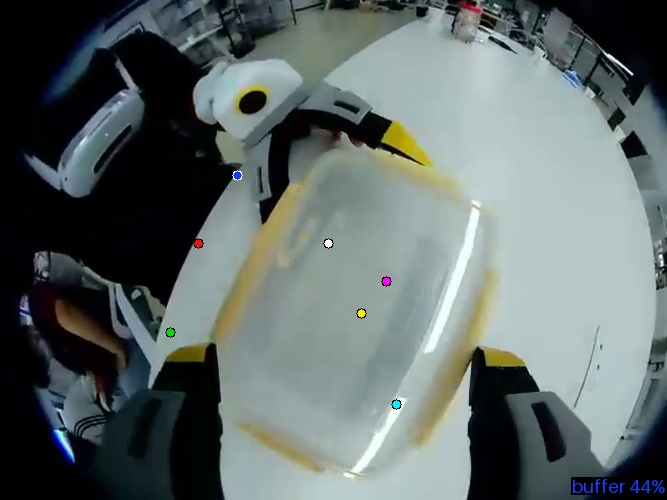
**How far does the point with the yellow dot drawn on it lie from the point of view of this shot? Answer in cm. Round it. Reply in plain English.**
The camera's distance to the point with the yellow dot drawn on it comes out to 19cm.

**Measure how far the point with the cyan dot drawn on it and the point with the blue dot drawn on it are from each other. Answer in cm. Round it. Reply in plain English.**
The point with the blue dot drawn on it lies at a distance from the point with the cyan dot drawn on it of about 31cm.

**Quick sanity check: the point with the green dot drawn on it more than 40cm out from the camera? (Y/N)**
N

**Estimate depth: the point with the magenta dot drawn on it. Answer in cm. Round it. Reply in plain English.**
Seen from the camera, the point with the magenta dot drawn on it lies at a depth of 20cm.

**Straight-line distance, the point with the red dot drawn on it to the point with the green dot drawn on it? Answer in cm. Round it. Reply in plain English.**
Between the point with the red dot drawn on it and the point with the green dot drawn on it, the distance is 12cm.

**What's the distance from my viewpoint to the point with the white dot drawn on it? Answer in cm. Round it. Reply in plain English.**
The camera is separated from the point with the white dot drawn on it by 21cm.

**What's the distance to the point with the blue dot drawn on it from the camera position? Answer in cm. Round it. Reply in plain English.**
The distance between the lens and the point with the blue dot drawn on it is 24cm.

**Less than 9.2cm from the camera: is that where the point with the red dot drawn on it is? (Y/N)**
N

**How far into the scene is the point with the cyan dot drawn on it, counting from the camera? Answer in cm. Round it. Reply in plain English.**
The distance between the lens and the point with the cyan dot drawn on it is 16cm.

